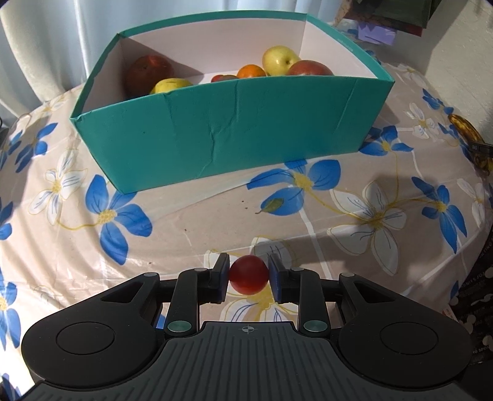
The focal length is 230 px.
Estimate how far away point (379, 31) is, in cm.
31.9
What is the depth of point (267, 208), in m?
0.218
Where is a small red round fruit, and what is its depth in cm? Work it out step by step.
Pixel: (249, 273)
Opposite edges: (231, 285), (265, 265)
Size in the image = sqrt((265 - 231)**2 + (285 - 265)**2) = 39 px
Physical size ~ 2.4 cm
Distance = focal length * physical size / size in the image = 230 * 2.4 / 39 = 14.2 cm
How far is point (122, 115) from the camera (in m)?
0.137
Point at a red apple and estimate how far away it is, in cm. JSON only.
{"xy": [148, 70], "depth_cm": 24.4}
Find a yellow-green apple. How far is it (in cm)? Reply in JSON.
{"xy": [278, 59], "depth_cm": 27.2}
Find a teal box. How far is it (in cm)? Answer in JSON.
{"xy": [201, 130], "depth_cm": 17.2}
